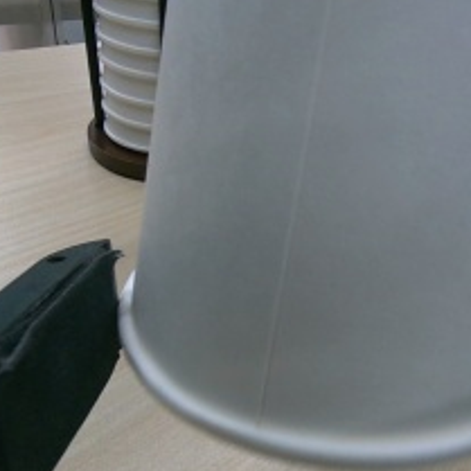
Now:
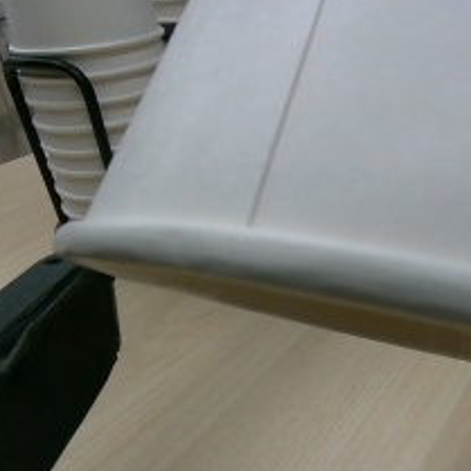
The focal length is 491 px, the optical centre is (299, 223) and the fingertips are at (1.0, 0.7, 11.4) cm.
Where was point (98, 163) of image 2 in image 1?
[152, 64]
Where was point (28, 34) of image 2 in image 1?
out of view
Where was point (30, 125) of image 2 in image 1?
[89, 6]
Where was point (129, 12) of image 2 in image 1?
out of view
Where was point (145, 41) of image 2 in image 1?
out of view
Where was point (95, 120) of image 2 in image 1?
[161, 19]
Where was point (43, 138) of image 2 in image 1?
[100, 24]
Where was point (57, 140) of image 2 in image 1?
[115, 30]
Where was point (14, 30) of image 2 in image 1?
out of view
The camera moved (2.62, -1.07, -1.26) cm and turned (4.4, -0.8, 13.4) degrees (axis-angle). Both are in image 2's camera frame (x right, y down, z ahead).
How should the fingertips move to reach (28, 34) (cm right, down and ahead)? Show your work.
Match in image 1: out of view, so can't triangulate
Depth by eye ≈ 25.9 cm
Right of the camera ≈ -14.5 cm
Down from the camera ≈ -10.1 cm
From the fingertips = (right, down, depth) − fingertips = (-14.5, -10.1, 25.9) − (1.0, 0.7, 11.4) = (-15.5, -10.8, 14.5) cm
Between the fingers? no
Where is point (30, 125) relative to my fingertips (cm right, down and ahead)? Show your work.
Match in image 1: (89, 6)
Lens distortion: small
Without the rotation = (89, 6) rotated by (-4.4, 0.8, -13.4) degrees = (64, 102)
Shift in x = 64 − 30 = 34 px
Pixels from centre = 64 − 299 = -235 px
Depth = (focal length × move right − pixels from centre × move ahead) / shift = (491 × 2.62 − (-235) × (-1.26)) / 34 = (1286.42 − 296.1) / 34 = 990.32 / 34 = 29.1 cm
Right of the camera = (x − centre x) × depth / focal length = (30 − 299) × 29.1 / 491 = -15.9 cm
Down from the camera = (y − centre y) × depth / focal length = (125 − 223) × 29.1 / 491 = -5.8 cm
From the fingertips = (right, down, depth) − fingertips = (-15.9, -5.8, 29.1) − (1.0, 0.7, 11.4) = (-16.9, -6.5, 17.7) cm
Between the fingers? no
